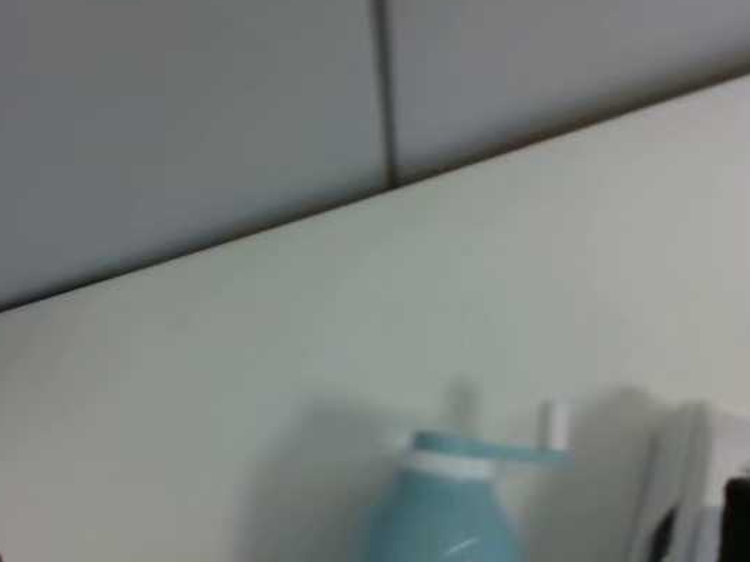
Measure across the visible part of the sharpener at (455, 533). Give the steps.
Real size ≈ 5.6 cm
Endpoints: (373, 512), (519, 550)
Size in the image = √((519 - 373)² + (550 - 512)²) = 151 px
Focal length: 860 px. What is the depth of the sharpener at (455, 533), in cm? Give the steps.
Distance from the camera = focal length × real size / size in the image = 860 × 5.6 / 151 = 31.9 cm
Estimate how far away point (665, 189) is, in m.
0.40
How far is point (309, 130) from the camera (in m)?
0.33
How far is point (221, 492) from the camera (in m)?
0.39
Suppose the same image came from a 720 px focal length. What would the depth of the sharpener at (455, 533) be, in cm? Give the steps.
Distance from the camera = focal length × real size / size in the image = 720 × 5.6 / 151 = 26.7 cm
